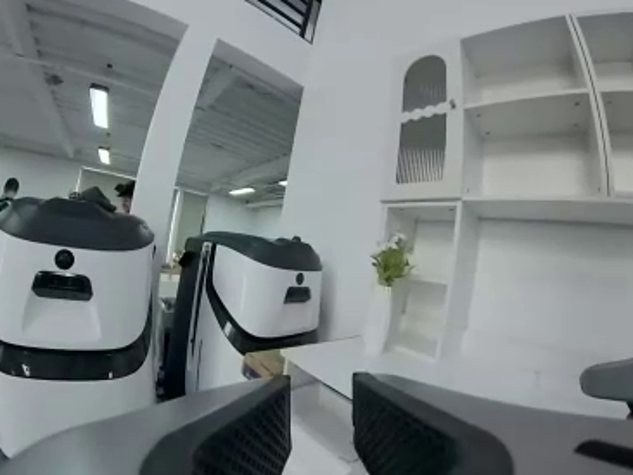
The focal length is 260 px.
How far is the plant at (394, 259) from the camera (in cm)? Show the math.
True size: about 12.8 cm
Edges: (377, 273), (411, 246)
Size in pixels = sqrt((411 - 377)^2 + (273 - 246)^2) = 43 px
Distance from the camera = focal length * true size / size in pixels = 260 * 12.8 / 43 = 77.4 cm
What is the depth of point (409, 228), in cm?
103.3
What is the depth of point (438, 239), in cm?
100.4
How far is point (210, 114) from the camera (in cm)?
287.9
